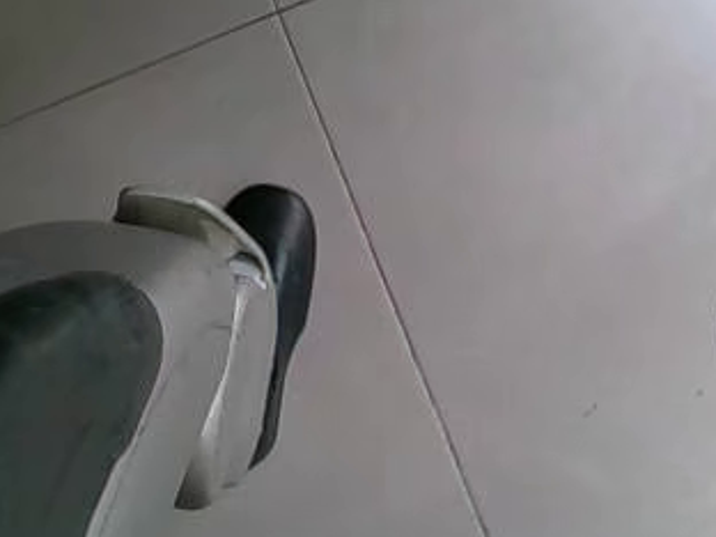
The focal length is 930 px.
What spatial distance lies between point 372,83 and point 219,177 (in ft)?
0.411

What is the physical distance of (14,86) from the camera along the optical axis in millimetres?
646

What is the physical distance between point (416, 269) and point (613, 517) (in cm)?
22.6

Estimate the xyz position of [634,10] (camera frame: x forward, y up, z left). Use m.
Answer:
(0.623, 0.176, -0.189)

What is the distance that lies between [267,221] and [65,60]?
0.600 feet

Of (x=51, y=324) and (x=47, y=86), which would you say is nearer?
(x=51, y=324)

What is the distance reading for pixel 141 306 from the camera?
10.6 cm

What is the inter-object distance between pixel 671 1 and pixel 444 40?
6.20 inches

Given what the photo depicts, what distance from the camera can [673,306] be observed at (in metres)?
0.645

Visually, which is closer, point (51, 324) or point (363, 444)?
point (51, 324)

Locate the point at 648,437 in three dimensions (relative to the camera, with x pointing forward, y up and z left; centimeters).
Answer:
(65.7, -11.9, -20.5)

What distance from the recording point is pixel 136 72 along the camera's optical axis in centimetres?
64.1

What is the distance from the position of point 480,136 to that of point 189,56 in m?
0.209

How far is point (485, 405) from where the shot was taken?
0.660 metres

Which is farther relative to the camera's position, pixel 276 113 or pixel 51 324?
pixel 276 113

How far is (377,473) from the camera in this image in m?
0.670

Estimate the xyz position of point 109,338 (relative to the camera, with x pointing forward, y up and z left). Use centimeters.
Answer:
(9.4, -0.7, 2.5)

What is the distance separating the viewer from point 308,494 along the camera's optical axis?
673 millimetres

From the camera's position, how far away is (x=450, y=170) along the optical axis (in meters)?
0.641

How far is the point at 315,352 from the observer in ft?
2.167

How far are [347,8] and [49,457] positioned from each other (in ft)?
1.911
